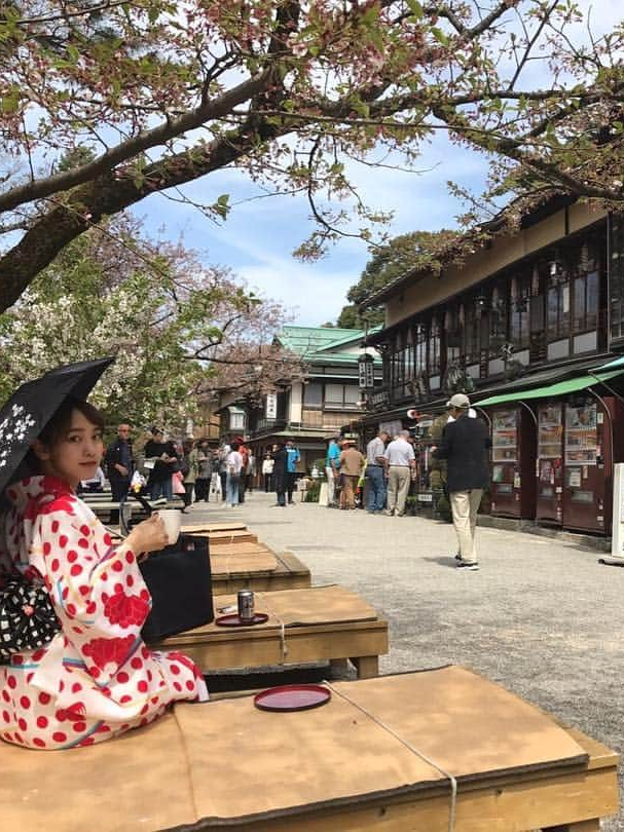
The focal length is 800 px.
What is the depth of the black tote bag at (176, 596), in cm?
281.2
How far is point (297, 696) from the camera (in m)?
2.35
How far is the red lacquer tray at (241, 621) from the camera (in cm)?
364.6
